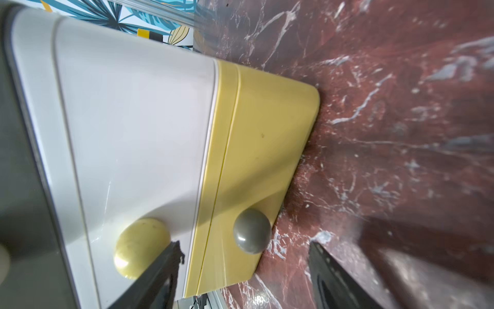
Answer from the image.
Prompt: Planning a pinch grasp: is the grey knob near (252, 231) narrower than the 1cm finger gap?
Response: Nope.

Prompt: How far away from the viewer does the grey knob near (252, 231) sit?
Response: I'd say 12.0cm.

